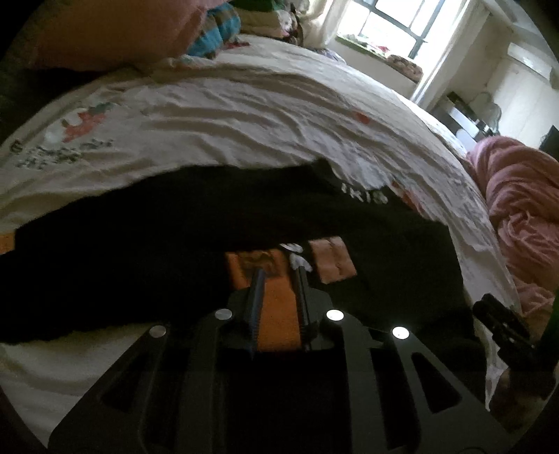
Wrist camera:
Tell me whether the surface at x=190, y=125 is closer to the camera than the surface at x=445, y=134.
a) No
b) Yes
b)

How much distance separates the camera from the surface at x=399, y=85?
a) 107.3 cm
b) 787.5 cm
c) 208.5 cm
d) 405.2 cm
c)

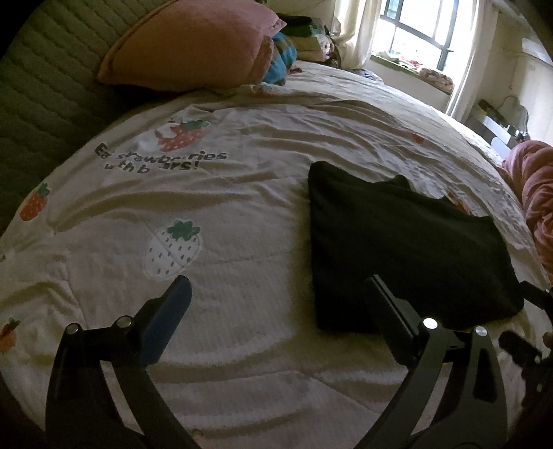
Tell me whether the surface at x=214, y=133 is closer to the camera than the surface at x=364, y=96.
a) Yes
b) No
a)

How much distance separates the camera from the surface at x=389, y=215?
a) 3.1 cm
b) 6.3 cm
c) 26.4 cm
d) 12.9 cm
c)

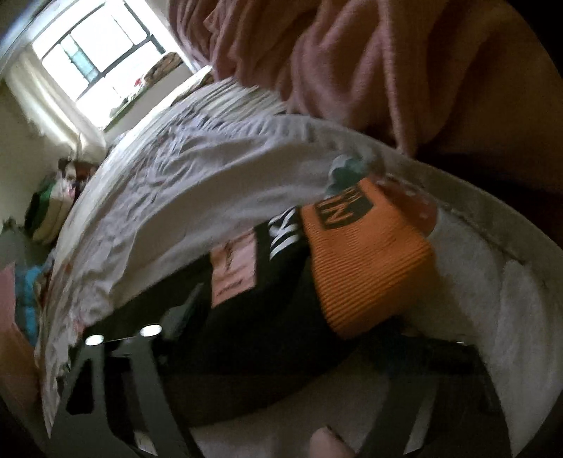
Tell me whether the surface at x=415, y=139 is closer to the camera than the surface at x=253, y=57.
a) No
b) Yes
b)

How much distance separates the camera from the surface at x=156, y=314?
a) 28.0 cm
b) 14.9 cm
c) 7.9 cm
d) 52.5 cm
b)

